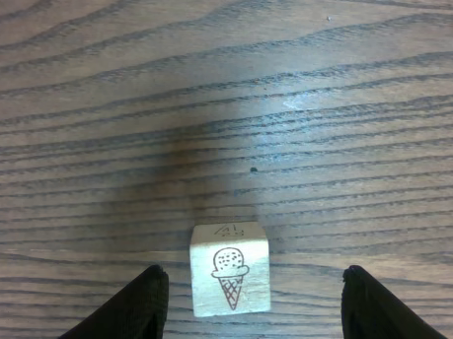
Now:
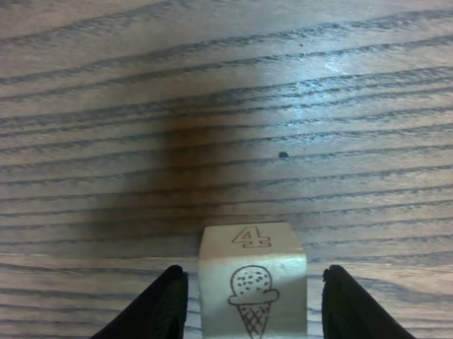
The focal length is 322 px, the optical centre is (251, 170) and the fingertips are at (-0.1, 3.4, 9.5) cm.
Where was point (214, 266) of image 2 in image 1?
[201, 249]
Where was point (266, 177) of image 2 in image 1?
[241, 187]
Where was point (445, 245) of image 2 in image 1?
[381, 239]
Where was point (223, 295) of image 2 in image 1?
[208, 270]
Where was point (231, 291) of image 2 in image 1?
[214, 267]
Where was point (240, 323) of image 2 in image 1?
[221, 291]
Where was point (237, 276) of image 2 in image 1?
[218, 256]
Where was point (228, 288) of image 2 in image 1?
[211, 265]
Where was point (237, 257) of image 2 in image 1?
[218, 242]
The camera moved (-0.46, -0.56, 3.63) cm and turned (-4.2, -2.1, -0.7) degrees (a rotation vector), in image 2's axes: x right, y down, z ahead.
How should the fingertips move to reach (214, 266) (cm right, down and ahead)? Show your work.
In image 1: (201, 249)
Lens distortion: small
Corrected for the turn = (201, 249) rotated by (4.2, 2.1, 0.7) degrees = (213, 224)
Parallax in y = 224 - 266 = -42 px
Pixels from centre = 224 - 170 = 54 px
Depth = (focal length · move down - pixels from centre · move ahead) / parallax = (322 · (-0.56) - 54 · 3.63) / (-42) = (-180.32 - 196.02) / (-42) = -376.34 / (-42) = 9.0 cm
Right of the camera = (x - centre x) · depth / focal length = (214 - 251) · 9.0 / 322 = -1.0 cm
Down from the camera = (y - centre y) · depth / focal length = (266 - 170) · 9.0 / 322 = 2.7 cm
Offset = (right, down, depth) - fingertips = (-1.0, 2.7, 9.0) - (-0.1, 3.4, 9.5) = (-0.9, -0.7, -0.5) cm
If I closed now, would that point be between the fingertips? yes
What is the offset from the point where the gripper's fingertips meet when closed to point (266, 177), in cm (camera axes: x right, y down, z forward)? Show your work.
In image 1: (241, 187)
Lens distortion: small
Corrected for the turn = (241, 187) rotated by (4.2, 2.1, 0.7) degrees = (253, 163)
Parallax in y = 163 - 177 = -14 px
Pixels from centre = 163 - 170 = -7 px
Depth = (focal length · move down - pixels from centre · move ahead) / parallax = (322 · (-0.56) - (-7) · 3.63) / (-14) = (-180.32 - (-25.41)) / (-14) = -154.91 / (-14) = 11.1 cm
Right of the camera = (x - centre x) · depth / focal length = (266 - 251) · 11.1 / 322 = 0.5 cm
Down from the camera = (y - centre y) · depth / focal length = (177 - 170) · 11.1 / 322 = 0.2 cm
Offset = (right, down, depth) - fingertips = (0.5, 0.2, 11.1) - (-0.1, 3.4, 9.5) = (0.6, -3.2, 1.6) cm
If I closed now, would that point be between the fingertips? no
